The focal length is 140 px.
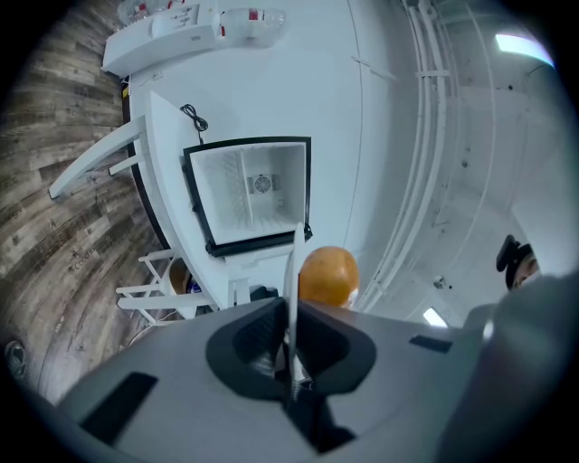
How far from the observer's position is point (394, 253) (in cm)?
161.6

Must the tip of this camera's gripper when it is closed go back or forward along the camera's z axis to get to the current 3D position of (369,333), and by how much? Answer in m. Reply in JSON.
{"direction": "back", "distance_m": 0.058}

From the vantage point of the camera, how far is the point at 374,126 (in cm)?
106.7

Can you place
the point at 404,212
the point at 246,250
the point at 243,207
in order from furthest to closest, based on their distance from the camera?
the point at 404,212 > the point at 243,207 > the point at 246,250

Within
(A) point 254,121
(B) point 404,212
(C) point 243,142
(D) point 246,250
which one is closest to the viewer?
(C) point 243,142

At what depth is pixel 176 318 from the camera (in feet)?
3.134

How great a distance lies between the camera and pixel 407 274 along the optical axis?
70.88 inches

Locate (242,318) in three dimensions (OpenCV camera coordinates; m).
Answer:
(-0.027, 0.050, 0.069)

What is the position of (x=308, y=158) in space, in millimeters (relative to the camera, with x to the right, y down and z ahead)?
(74, -286, 487)

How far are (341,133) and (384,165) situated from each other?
70.8 centimetres

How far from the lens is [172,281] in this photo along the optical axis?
0.604 m

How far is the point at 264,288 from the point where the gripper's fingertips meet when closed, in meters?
1.786

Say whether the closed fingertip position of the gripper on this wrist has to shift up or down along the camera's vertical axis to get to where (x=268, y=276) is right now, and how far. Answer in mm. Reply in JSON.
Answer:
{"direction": "down", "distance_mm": 486}

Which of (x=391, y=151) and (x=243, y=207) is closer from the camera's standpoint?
(x=243, y=207)

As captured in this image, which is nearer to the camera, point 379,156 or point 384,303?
point 379,156

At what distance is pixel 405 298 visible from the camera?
72.17 inches

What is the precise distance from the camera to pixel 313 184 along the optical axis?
48.37 inches

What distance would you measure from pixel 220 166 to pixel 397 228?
2005 millimetres

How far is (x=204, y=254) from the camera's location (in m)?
0.505

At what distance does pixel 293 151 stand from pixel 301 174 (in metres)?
0.118

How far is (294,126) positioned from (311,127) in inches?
6.02

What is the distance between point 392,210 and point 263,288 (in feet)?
7.060

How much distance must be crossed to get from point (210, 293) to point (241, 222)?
1.213 ft

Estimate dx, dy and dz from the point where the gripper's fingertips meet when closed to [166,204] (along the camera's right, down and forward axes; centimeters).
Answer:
(-35.5, -13.1, 19.2)

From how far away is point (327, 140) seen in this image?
3.445ft

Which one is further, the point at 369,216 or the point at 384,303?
the point at 384,303

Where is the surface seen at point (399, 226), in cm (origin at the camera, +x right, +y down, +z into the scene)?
(143.4, -7.7, 150.5)
